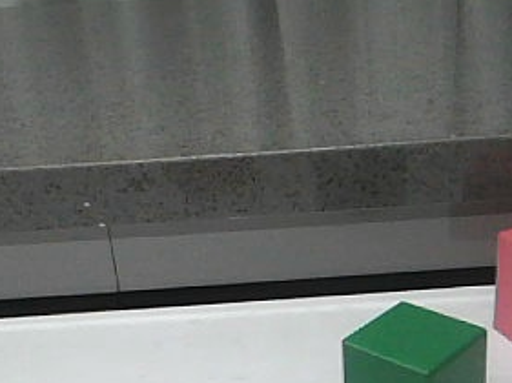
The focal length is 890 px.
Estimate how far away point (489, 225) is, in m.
0.527
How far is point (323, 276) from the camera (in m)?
0.545
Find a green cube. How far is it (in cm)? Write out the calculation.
Position in the image: (416, 362)
Opposite edges: (345, 382), (483, 382)
Apparent size = 483 − 345 = 138 px
Actual size ≈ 6.3 cm
Distance from the camera = focal length × actual size ÷ apparent size = 890 × 6.3 ÷ 138 = 40.6 cm
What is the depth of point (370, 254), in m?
0.538
